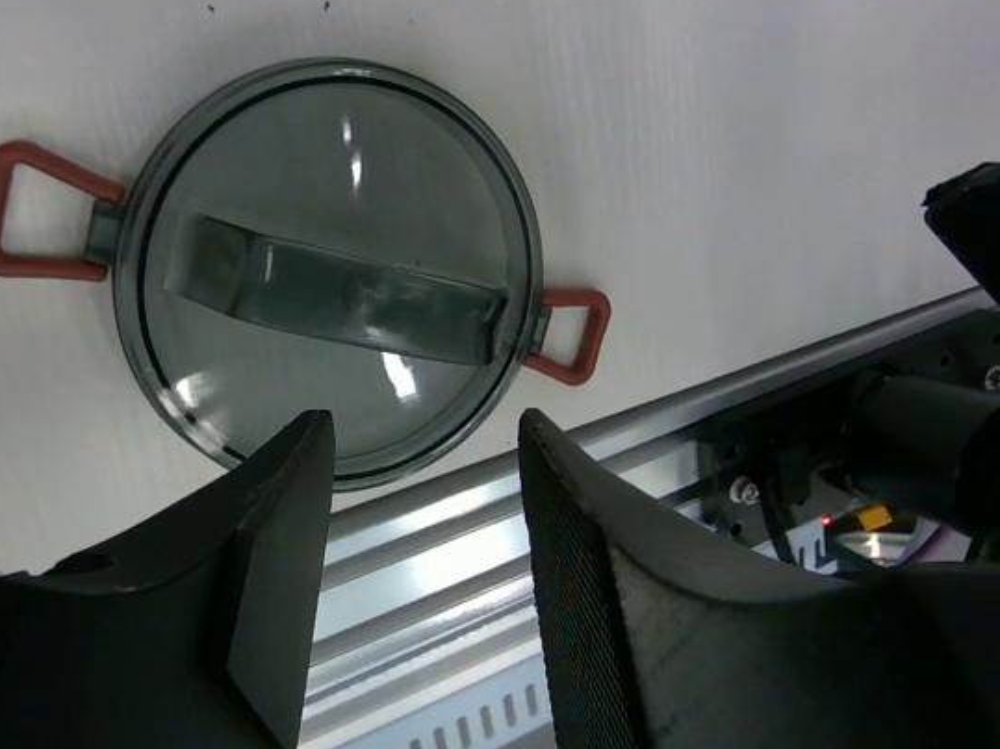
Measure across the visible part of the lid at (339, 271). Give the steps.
Real size: about 14.3 cm
Edges: (120, 228), (539, 312)
Size in the image = sqrt((539 - 120)^2 + (312 - 228)^2) = 427 px
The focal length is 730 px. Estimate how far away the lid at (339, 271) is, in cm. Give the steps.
Distance = focal length * real size / size in the image = 730 * 14.3 / 427 = 24.4 cm
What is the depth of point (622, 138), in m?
0.278
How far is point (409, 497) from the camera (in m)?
0.278
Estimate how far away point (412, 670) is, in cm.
29.4
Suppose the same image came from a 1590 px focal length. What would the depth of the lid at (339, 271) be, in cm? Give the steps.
Distance = focal length * real size / size in the image = 1590 * 14.3 / 427 = 53.2 cm
